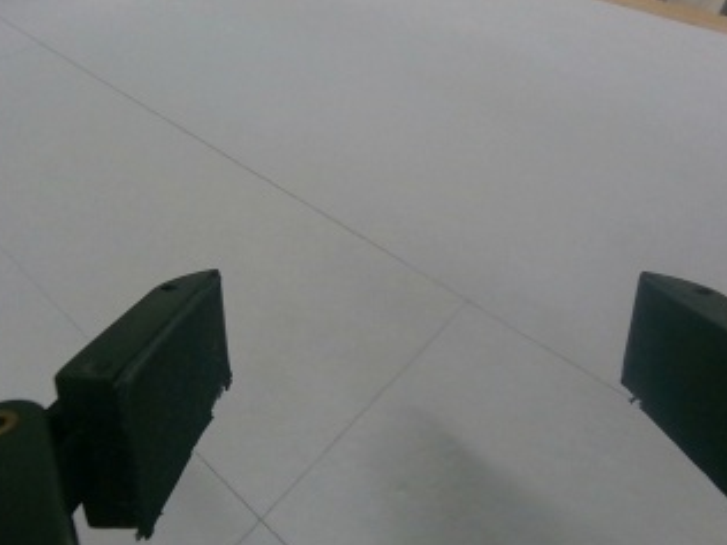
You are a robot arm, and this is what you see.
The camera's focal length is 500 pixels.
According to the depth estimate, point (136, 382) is 6.9 centimeters from the camera.
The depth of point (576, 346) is 15.9 centimeters.
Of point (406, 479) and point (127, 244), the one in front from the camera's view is point (406, 479).
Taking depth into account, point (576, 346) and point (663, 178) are 10.9 centimeters apart.
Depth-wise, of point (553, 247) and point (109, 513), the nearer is point (109, 513).
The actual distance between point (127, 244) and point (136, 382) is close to 13.9 centimeters.
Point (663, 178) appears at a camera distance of 21.7 centimeters.
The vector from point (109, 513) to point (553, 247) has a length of 16.6 centimeters.
